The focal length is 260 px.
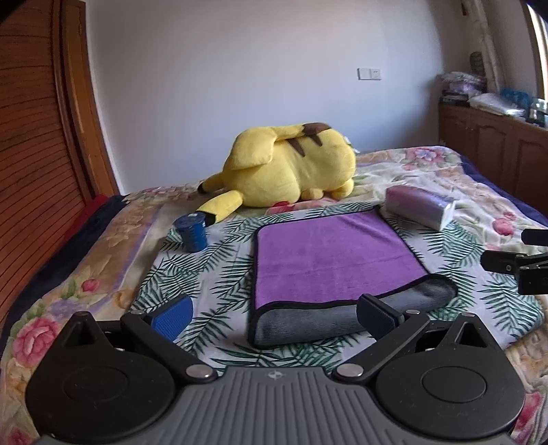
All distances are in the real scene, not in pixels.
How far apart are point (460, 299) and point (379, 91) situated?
161.7 centimetres

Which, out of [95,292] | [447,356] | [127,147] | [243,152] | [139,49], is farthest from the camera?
[127,147]

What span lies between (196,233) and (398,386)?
18.86 inches

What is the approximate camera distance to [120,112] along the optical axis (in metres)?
1.387

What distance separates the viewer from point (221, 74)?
1350 mm

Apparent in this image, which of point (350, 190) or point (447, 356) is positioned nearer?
point (447, 356)

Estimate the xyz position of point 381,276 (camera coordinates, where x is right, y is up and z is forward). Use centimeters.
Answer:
(16.3, -6.1, 37.1)

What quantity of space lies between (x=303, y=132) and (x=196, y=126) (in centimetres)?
113.2

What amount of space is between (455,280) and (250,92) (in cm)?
153.9

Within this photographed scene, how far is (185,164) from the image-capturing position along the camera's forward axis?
163.7 centimetres

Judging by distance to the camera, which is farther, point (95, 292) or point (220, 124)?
point (220, 124)

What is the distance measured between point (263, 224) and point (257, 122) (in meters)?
1.190

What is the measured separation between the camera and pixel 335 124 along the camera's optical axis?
1.546 meters

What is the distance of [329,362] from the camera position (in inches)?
10.31

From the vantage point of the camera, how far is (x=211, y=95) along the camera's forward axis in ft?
4.641

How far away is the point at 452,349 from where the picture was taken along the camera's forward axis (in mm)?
60

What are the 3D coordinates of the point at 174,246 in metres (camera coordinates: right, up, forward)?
(-0.226, -0.020, 0.531)

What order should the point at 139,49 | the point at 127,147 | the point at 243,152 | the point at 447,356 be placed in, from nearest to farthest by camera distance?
the point at 447,356 → the point at 243,152 → the point at 139,49 → the point at 127,147

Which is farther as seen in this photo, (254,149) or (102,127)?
(102,127)

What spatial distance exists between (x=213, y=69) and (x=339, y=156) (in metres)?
1.219

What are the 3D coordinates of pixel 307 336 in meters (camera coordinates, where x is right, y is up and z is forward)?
(0.037, -0.118, 0.285)

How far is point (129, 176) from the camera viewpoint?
164.1 cm

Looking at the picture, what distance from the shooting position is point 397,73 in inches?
52.91
